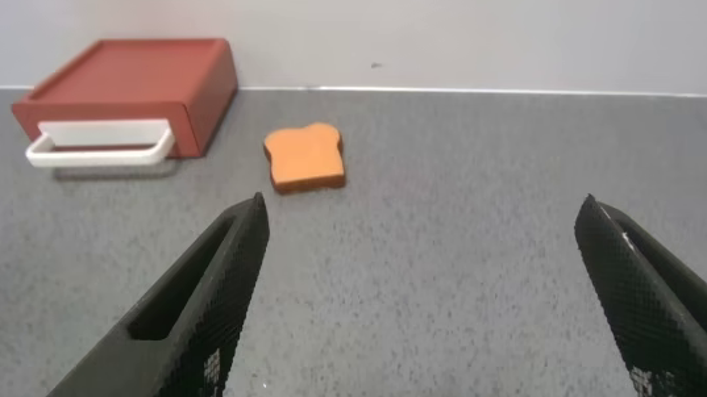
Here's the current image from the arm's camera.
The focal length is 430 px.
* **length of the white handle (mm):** 157
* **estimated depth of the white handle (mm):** 502
